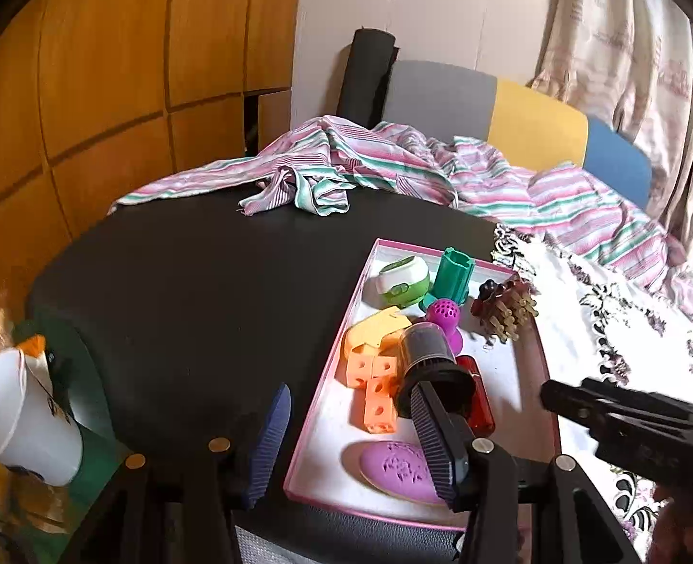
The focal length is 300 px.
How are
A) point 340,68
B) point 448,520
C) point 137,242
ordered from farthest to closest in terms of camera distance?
1. point 340,68
2. point 137,242
3. point 448,520

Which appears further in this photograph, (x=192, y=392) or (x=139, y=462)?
(x=192, y=392)

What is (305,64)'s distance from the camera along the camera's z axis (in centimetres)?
110.4

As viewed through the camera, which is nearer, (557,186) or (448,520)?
(448,520)

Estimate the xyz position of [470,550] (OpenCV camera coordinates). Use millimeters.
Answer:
(25, 54, 37)

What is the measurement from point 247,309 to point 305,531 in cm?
21.5

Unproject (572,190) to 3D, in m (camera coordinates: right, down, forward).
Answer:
(0.657, -0.289, 0.650)

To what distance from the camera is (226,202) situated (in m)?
0.48

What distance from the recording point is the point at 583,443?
0.582 feet

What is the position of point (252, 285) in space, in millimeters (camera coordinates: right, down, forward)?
(-105, 2, 320)

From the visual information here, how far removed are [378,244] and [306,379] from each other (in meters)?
0.20

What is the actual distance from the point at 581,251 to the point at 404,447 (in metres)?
0.75

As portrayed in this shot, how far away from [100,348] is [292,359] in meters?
0.22

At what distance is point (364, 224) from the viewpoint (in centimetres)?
44.3

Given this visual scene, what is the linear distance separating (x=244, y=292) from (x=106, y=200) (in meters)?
0.55

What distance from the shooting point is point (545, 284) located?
0.36m

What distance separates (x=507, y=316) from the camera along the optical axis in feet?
0.80

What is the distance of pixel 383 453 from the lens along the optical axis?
16.1cm

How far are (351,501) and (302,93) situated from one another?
1.50 m

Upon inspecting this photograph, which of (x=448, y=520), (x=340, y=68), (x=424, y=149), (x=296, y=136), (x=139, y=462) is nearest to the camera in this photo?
(x=139, y=462)

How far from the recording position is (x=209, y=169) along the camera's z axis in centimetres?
61.8

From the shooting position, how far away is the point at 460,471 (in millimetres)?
64

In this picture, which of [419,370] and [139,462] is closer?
[139,462]
